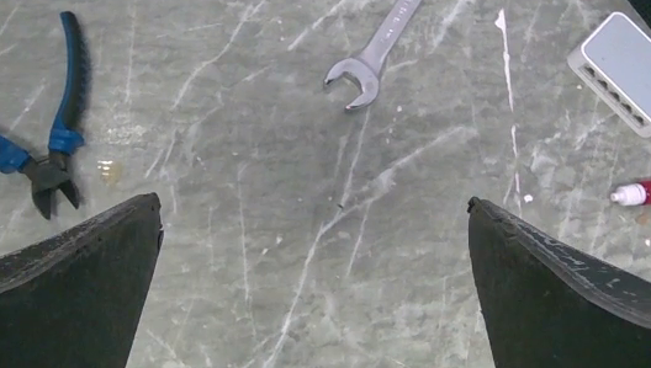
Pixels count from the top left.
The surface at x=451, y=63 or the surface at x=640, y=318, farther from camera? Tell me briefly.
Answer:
I think the surface at x=451, y=63.
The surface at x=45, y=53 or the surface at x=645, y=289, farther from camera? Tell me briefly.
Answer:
I think the surface at x=45, y=53.
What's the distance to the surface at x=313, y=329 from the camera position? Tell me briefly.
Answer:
Approximately 0.381 m.
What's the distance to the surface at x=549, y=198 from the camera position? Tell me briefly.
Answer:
It's 0.436 m away.
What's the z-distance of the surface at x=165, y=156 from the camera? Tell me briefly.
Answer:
It's roughly 0.390 m from the lens.
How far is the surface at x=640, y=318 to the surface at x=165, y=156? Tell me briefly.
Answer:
About 0.360 m.
